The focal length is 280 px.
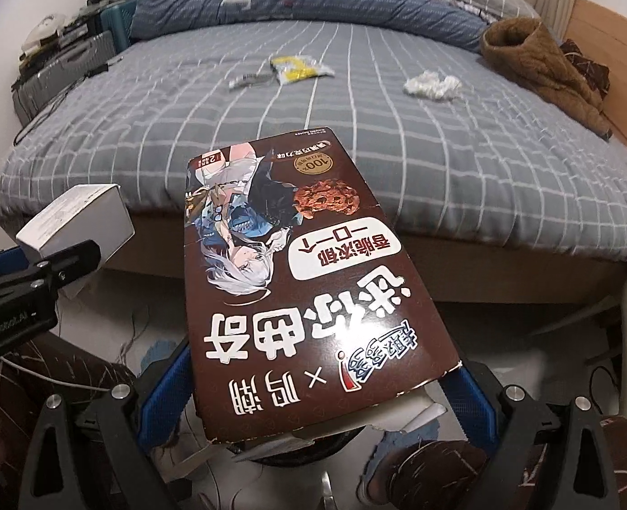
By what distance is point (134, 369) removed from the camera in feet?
1.969

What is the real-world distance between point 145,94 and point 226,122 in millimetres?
229

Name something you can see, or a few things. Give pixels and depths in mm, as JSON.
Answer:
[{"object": "brown box", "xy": [296, 288], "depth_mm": 100}]

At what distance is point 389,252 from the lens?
10.5 cm

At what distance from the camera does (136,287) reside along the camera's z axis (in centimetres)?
73.7

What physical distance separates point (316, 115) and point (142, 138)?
0.688 ft

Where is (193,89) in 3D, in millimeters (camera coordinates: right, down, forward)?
(-180, -244, 332)

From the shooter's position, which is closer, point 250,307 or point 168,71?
point 250,307

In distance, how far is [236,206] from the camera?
4.91 inches

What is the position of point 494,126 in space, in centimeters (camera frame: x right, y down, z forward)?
(27.1, -19.5, 32.2)

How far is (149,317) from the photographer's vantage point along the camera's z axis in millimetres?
686

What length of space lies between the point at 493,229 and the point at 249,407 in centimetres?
30.1

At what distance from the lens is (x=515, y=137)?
30.5 centimetres

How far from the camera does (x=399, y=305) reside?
9.3 cm

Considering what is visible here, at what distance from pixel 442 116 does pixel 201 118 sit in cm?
29.8

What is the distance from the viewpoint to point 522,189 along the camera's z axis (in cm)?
25.3

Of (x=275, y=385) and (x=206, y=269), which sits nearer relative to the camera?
(x=275, y=385)

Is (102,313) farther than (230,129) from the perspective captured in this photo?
Yes
